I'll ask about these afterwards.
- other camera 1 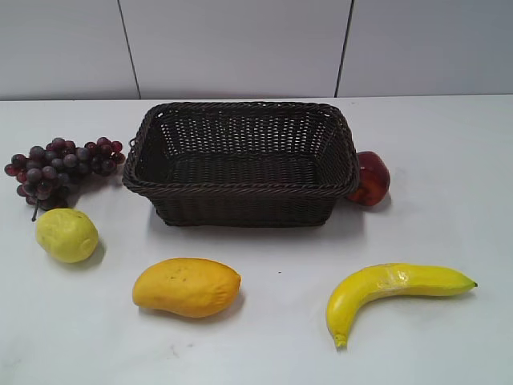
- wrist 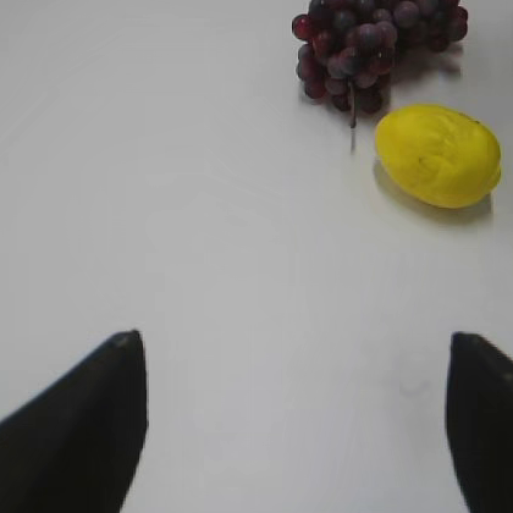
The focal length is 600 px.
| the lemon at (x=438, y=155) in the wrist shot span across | 8.6 centimeters |
